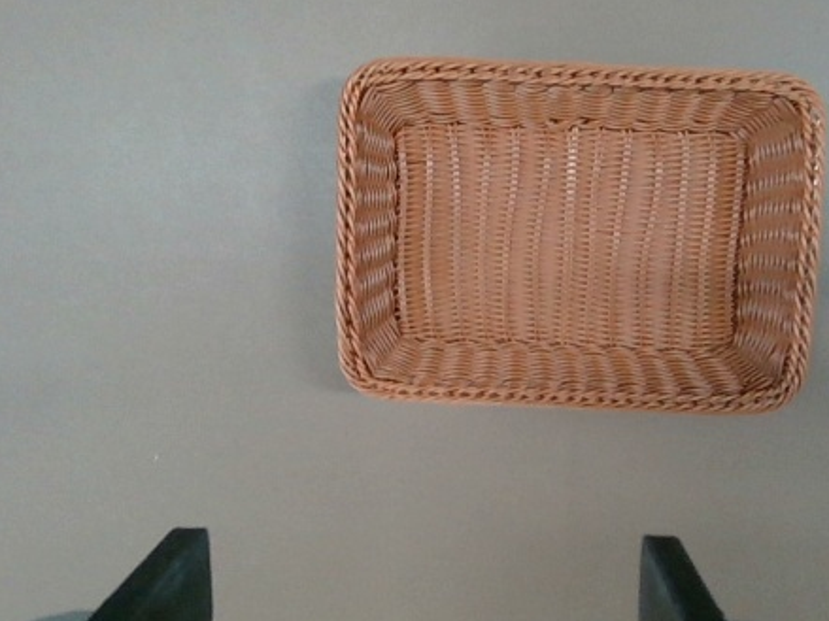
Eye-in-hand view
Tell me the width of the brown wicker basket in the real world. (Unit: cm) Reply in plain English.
Probably around 24.5 cm.
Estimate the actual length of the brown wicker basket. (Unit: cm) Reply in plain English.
It measures roughly 34.5 cm.
